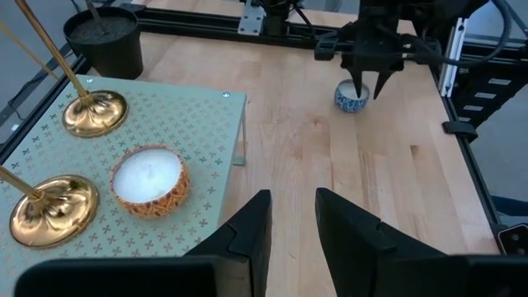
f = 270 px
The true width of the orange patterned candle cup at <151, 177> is 2.2 in.
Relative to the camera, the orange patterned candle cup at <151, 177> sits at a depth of 8.6 in.
